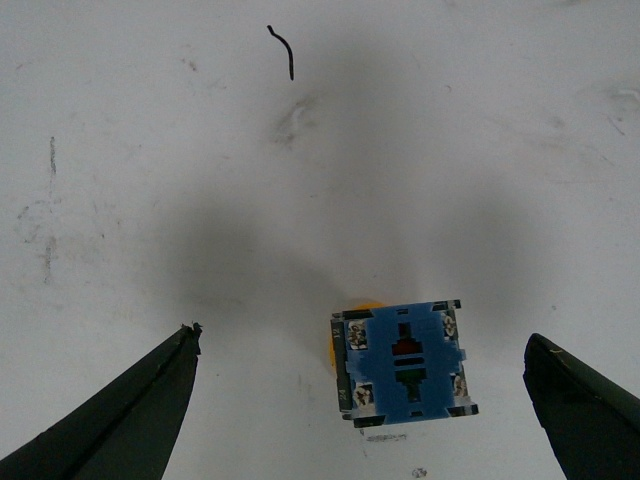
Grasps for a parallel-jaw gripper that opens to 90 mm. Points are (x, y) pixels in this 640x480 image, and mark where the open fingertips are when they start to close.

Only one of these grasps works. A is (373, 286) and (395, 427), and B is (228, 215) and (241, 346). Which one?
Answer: A

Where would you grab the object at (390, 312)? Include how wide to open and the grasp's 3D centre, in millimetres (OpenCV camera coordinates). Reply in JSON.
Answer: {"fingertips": [[299, 366], [467, 346]], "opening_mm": 56, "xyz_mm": [21, 37, 131]}

